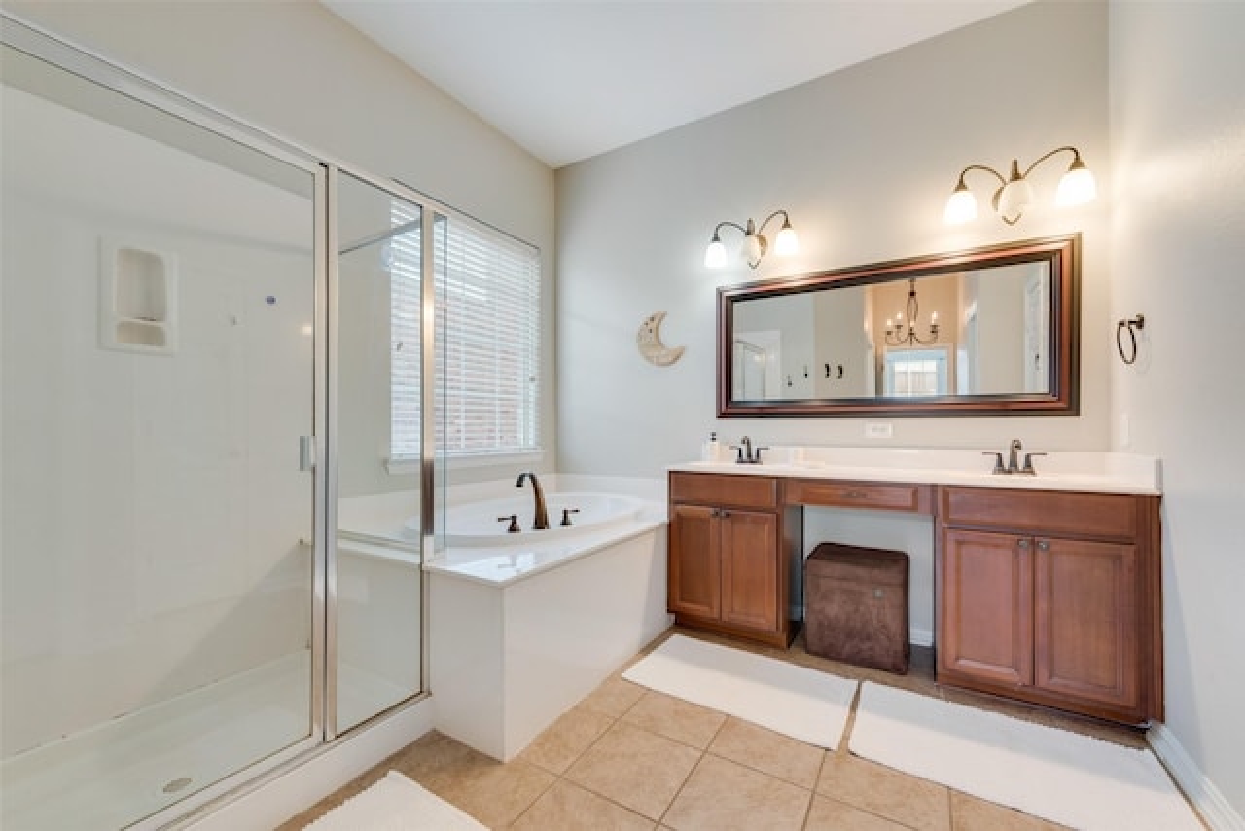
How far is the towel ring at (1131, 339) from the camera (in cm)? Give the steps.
Edges: (1138, 313), (1126, 365)
Real size ≈ 20.6 cm
Size in the image = √((1138 − 1126)² + (365 − 313)²) = 53 px
Focal length ≈ 500 px
Distance from the camera = focal length × real size ÷ size in the image = 500 × 20.6 ÷ 53 = 194.3 cm
